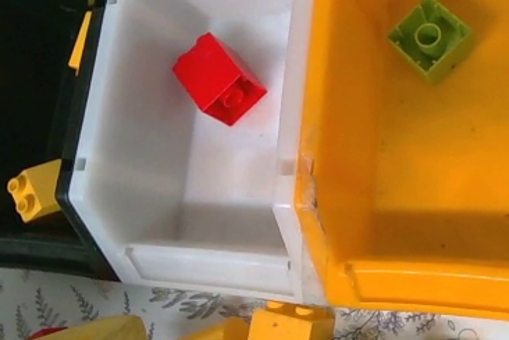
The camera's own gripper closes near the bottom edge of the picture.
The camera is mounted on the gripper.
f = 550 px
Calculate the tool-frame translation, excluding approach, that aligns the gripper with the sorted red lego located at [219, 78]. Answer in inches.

Aligning the claw with the sorted red lego located at [219, 78] in the tool frame takes 2.4 inches left and 1.2 inches down.

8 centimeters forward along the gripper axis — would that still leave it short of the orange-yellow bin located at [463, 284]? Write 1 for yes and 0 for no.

1

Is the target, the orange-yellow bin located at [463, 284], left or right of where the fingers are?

I'd say right.

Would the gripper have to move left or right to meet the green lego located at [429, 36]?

My answer: right.

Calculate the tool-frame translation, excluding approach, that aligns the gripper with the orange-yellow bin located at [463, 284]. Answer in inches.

Aligning the claw with the orange-yellow bin located at [463, 284] in the gripper's own frame takes 2.2 inches right and 3.1 inches down.

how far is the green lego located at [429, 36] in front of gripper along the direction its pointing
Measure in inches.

Around 8.2 inches to go.

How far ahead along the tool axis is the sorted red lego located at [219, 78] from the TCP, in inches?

The sorted red lego located at [219, 78] is 8.5 inches ahead.

